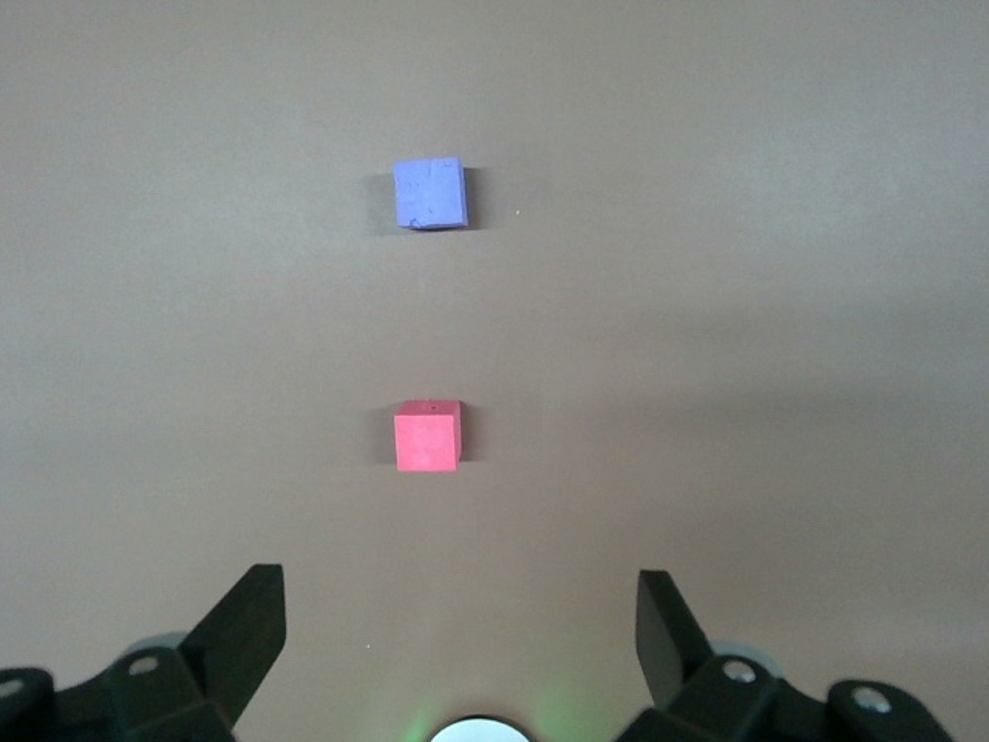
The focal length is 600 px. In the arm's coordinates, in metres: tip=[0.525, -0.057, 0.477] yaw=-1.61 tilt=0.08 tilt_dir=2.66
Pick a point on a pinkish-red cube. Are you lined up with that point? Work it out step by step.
Pinkish-red cube: at (425, 436)
Spot straight below the gripper: (505, 364)
Error right in the picture ≈ -0.079 m
Error up in the picture ≈ -0.064 m
Picture right, in the arm's axes = (cos(yaw), sin(yaw)) = (cos(-1.61), sin(-1.61)) = (-0.039, -0.999)
Picture up, in the arm's axes = (-sin(yaw), cos(yaw)) = (0.999, -0.039)
Move = error right · picture right + error up · picture up = -0.079 · (-0.039, -0.999) + (-0.064) · (0.999, -0.039) = (-0.061, 0.081) m
New position = tip + move = (0.525, -0.057) + (-0.061, 0.081) = (0.464, 0.024) m
Distance to move = √((-0.061)² + 0.081²) = 0.101 m
Lined up (within 0.02 m)? 0.101 ≥ 0.02, so no
